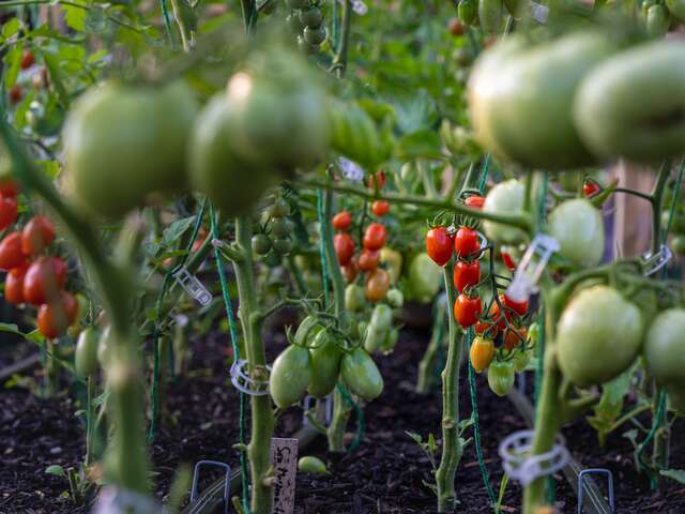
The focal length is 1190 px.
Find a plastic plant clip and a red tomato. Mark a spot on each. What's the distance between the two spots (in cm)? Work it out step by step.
Plastic plant clip: at (531, 268), depth ≈ 73.5 cm
Red tomato: at (44, 280), depth ≈ 78.9 cm
Difference across the image ≈ 31.5 cm
Depth difference = 78.9 − 73.5 = 5.4 cm
Distance = √(difference across the image² + depth difference²) = √(31.5² + 5.4²) = 32.0 cm
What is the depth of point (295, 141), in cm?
61.0
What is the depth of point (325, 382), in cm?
92.1
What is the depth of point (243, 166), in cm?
63.1
